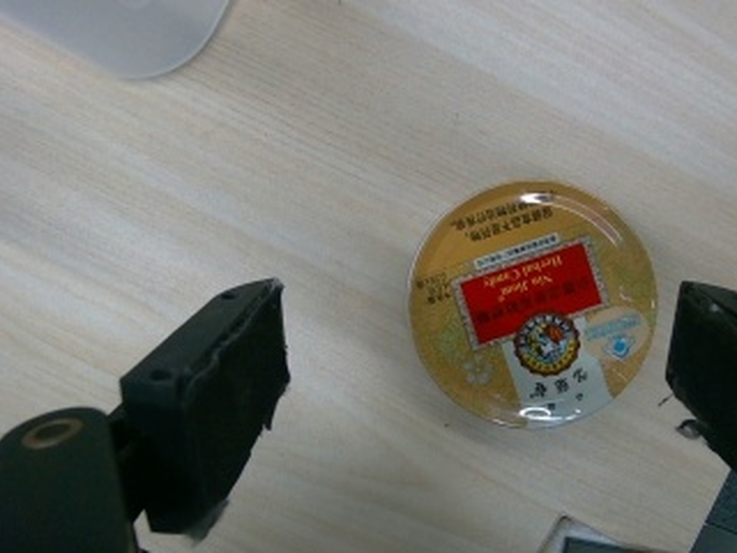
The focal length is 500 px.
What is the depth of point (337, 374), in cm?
16.3
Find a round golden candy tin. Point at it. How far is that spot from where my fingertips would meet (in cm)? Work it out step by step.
Where the fingertips would meet: pixel (471, 305), depth ≈ 11.2 cm
Round golden candy tin: pixel (533, 286), depth ≈ 14.1 cm
Forward = object depth - fingertip depth = 14.1 - 11.2 = 2.9 cm
Right of the fingertips ≈ 1.9 cm
Down from the fingertips ≈ -0.3 cm
Straight-line distance = sqrt(forward^2 + right^2 + down^2) = sqrt(2.9^2 + 1.9^2 + (-0.3)^2) = 3.5 cm
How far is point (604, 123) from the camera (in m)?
0.163
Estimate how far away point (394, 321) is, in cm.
16.3
